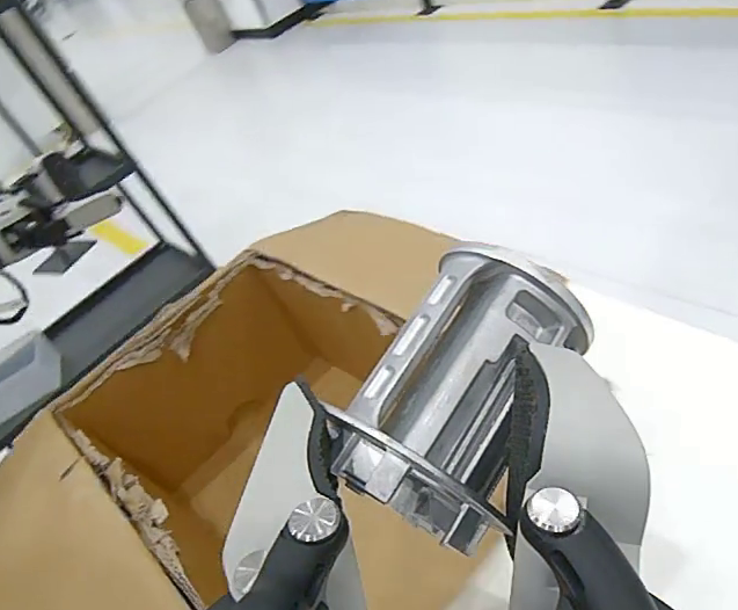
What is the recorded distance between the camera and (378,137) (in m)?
2.703

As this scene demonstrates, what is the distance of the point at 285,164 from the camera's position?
2865 mm

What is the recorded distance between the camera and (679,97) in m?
2.007

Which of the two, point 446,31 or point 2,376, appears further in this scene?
point 446,31

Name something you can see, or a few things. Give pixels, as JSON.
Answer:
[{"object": "flanged silver metal cylinder", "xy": [467, 347]}]

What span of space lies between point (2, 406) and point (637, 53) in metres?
2.616

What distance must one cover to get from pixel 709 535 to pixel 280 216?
230.0 cm

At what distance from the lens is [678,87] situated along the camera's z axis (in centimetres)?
206.4

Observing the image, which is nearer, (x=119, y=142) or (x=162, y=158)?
(x=119, y=142)

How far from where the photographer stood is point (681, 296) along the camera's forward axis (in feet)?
4.399

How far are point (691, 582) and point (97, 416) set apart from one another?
516 mm

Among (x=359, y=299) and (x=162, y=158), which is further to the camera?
(x=162, y=158)

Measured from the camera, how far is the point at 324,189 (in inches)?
99.47

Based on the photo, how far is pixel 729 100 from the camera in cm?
187.9

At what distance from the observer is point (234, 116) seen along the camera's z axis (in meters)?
3.632

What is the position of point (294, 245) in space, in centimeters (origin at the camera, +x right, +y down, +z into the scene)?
(-7.3, -5.4, 57.0)

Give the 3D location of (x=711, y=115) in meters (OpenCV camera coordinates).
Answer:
(1.199, -0.695, 1.853)

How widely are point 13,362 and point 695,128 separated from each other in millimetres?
2169
